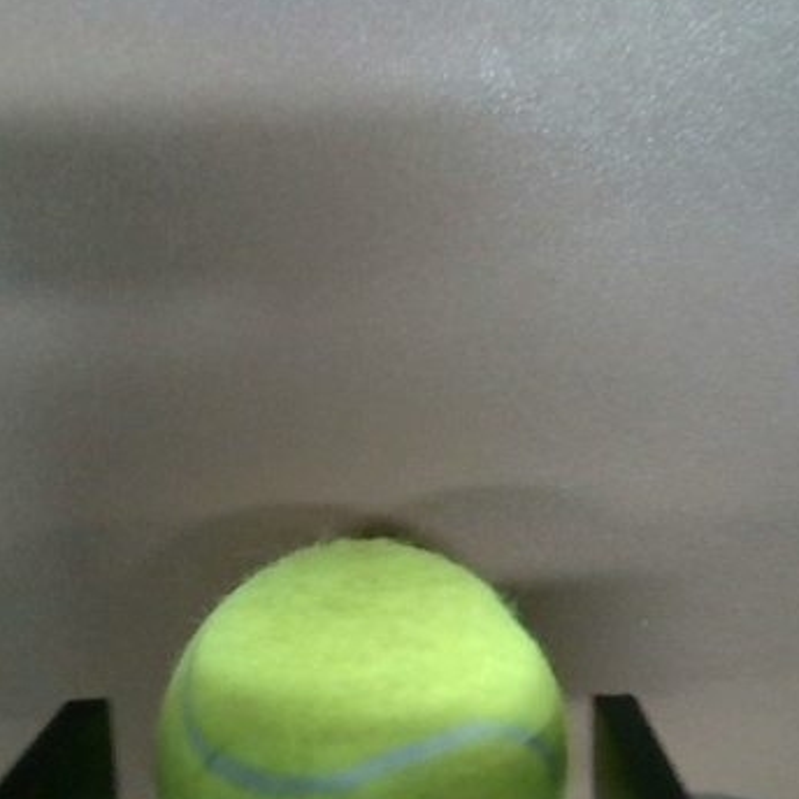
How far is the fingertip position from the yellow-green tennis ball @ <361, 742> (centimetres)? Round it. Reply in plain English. The gap from the gripper tips to the yellow-green tennis ball @ <361, 742> is around 5 cm.
